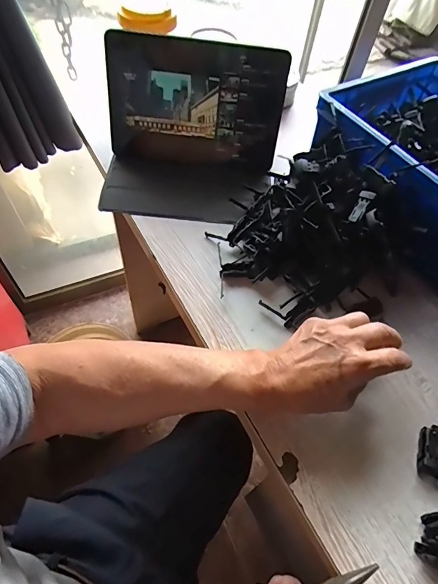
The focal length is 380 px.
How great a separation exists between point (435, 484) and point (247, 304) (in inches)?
10.38

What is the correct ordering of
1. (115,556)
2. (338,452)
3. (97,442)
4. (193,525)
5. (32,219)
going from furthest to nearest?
1. (32,219)
2. (97,442)
3. (193,525)
4. (115,556)
5. (338,452)

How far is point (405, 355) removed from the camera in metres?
0.35

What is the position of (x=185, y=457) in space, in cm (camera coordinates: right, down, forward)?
(-5.1, 25.5, 57.8)

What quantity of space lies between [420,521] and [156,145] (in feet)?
1.89

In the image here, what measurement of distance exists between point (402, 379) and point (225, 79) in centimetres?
46.0

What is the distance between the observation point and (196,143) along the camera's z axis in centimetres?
58.4

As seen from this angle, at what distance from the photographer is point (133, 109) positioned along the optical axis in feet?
1.82

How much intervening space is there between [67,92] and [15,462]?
1011 mm

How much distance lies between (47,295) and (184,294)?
0.94m

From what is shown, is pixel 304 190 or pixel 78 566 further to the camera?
pixel 304 190

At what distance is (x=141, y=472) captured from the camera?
1.787ft

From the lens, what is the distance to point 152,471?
1.810ft

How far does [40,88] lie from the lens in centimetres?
65.0

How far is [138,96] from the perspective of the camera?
0.54 m

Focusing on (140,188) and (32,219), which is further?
(32,219)

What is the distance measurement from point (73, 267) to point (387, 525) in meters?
1.21

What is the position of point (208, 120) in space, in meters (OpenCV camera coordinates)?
(-0.016, -0.258, 0.563)

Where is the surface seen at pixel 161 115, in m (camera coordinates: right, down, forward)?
(-0.085, -0.264, 0.559)

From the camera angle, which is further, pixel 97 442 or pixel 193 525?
pixel 97 442

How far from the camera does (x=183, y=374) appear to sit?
0.35 meters

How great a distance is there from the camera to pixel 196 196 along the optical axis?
0.61 meters

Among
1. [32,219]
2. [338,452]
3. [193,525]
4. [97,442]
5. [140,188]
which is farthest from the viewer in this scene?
[32,219]
